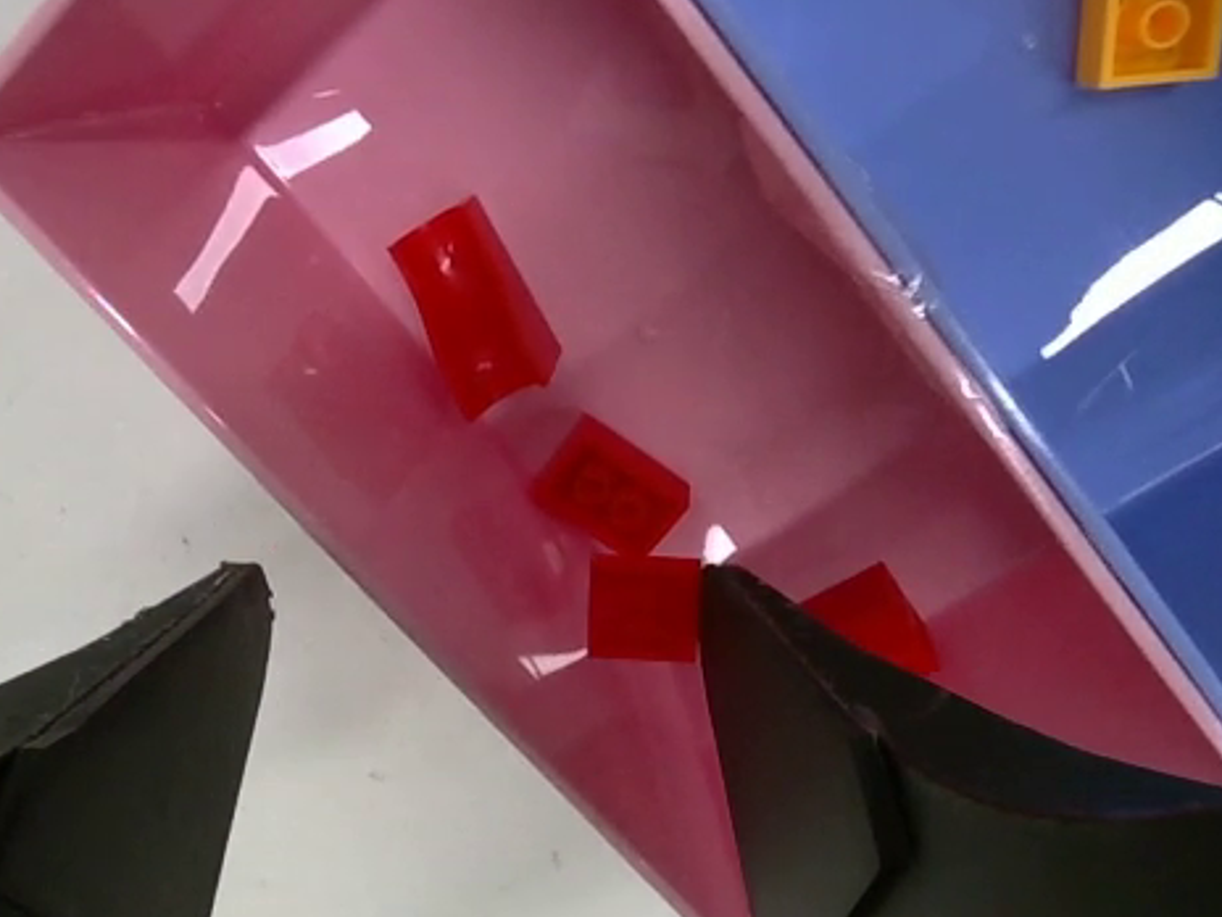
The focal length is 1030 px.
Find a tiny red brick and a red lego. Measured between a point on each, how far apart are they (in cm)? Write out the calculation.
Tiny red brick: at (646, 599), depth ≈ 15.2 cm
Red lego: at (493, 341), depth ≈ 17.4 cm
Gap in the image plane ≈ 4.7 cm
Depth gap = 17.4 - 15.2 = 2.2 cm
Straight-line distance = sqrt(gap in the image plane^2 + depth gap^2) = sqrt(4.7^2 + 2.2^2) = 5.2 cm
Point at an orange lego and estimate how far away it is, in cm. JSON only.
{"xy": [1154, 19], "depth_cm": 14.9}
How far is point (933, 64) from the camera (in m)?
0.160
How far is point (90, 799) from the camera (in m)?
0.090
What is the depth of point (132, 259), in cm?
13.1
